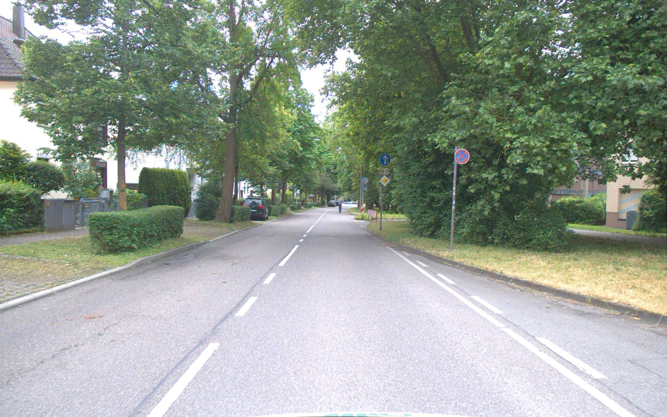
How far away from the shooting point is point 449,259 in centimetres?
1538

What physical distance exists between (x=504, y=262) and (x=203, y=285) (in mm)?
7277

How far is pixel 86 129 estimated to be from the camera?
14.6 metres

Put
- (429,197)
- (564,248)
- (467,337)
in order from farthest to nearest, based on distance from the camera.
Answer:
(429,197), (564,248), (467,337)

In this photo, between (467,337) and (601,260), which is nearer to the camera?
(467,337)

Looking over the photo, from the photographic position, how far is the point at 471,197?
20.8 m

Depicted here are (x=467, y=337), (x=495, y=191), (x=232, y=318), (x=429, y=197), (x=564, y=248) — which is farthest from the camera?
(x=429, y=197)

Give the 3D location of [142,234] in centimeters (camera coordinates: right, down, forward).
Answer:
(-538, 78, 1541)

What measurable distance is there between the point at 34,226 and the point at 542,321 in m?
18.3

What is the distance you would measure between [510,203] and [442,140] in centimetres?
344

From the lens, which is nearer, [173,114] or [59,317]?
[59,317]

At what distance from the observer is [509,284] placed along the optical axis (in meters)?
11.3

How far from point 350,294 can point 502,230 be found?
9.26 meters

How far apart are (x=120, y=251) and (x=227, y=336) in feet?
29.3

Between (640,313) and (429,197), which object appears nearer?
(640,313)

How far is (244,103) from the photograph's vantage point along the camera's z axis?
28.8m

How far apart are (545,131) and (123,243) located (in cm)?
1138

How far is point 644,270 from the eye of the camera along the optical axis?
11977 millimetres

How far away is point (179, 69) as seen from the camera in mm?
18129

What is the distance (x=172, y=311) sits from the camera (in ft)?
26.0

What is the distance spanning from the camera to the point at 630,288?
363 inches

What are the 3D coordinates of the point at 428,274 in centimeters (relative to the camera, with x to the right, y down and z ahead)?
(199, 148, 1249)

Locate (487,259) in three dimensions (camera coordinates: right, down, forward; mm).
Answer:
(3775, 1321, 14281)
